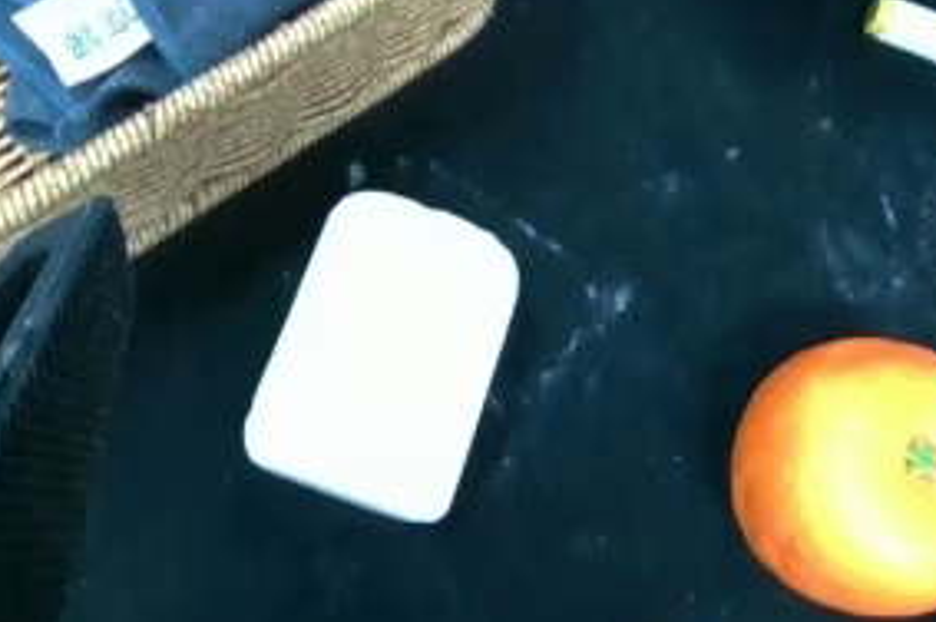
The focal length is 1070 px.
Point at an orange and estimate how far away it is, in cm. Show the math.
Position in the image: (878, 478)
Endpoints: (806, 352), (922, 612)
Size in the image = √((922 − 806)² + (612 − 352)²) = 285 px
Real size ≈ 7.1 cm
Distance = focal length × real size / size in the image = 1070 × 7.1 / 285 = 26.7 cm
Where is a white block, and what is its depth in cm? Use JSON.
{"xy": [382, 355], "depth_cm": 29.4}
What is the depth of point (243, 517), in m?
0.29
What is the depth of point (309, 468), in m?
0.28
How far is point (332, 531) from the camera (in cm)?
29.7
